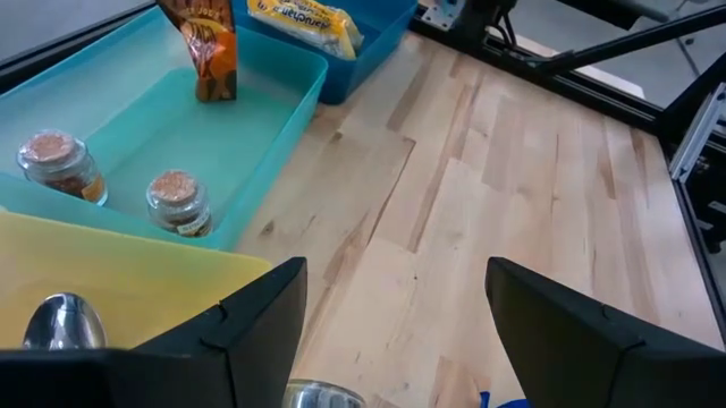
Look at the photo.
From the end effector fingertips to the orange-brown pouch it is 345 millimeters.
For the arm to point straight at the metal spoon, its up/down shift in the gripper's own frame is 79 millimeters down.
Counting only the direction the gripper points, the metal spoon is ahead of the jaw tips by 79 millimeters.
